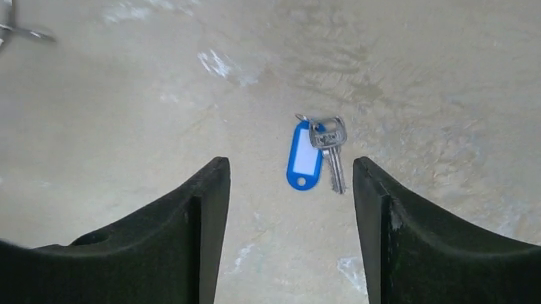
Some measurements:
Q: In the direction the fingers point, how far is the blue plastic key ahead of the jaws? Roughly is fine. Reply in plain English.
A: 7 cm from the fingertips.
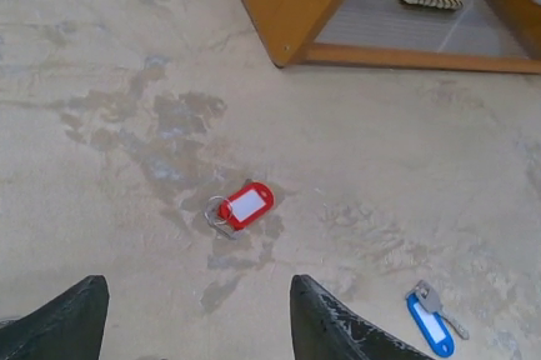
Q: In the direction the fingers point, how far is the blue plastic key ahead of the jaws? Roughly is fine. Reply in plain English.
A: 9 cm from the fingertips.
